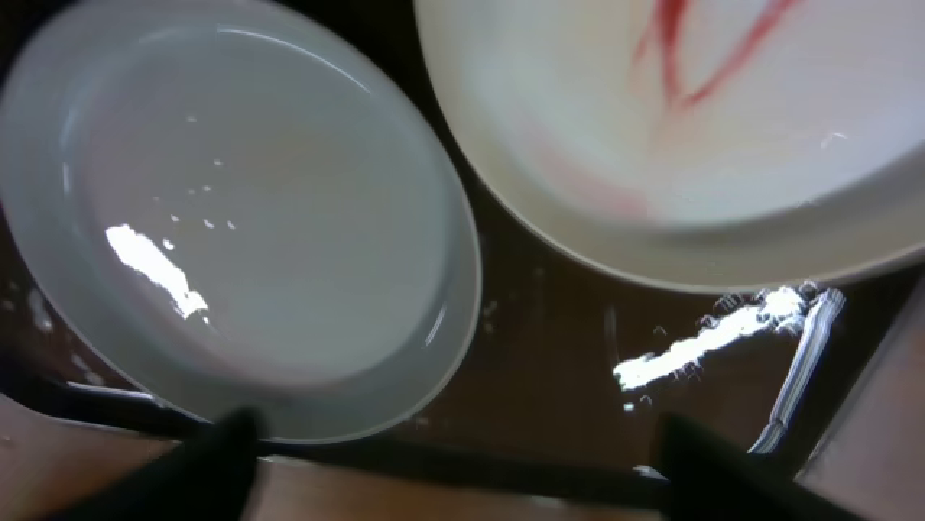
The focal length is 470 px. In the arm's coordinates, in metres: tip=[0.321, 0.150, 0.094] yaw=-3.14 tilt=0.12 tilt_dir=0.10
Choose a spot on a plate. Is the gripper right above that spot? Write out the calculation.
Plate: pixel (236, 204)
Where the gripper would land: (489, 237)
Offset right in the picture ≈ -0.104 m
Offset up in the picture ≈ 0.010 m
Picture right, in the arm's axes = (cos(yaw), sin(yaw)) = (cos(-3.14), sin(-3.14)) = (-1.000, -0.002)
Picture up, in the arm's axes = (-sin(yaw), cos(yaw)) = (0.002, -1.000)
Move = offset right * picture right + offset up * picture up = -0.104 * (-1.000, -0.002) + 0.010 * (0.002, -1.000) = (0.104, -0.010) m
Target = tip + move = (0.321, 0.150) + (0.104, -0.010) = (0.425, 0.140) m
Length of the move = sqrt(0.104^2 + (-0.010)^2) = 0.104 m
Lined up (within 0.02 m)? 0.104 >= 0.02, so no
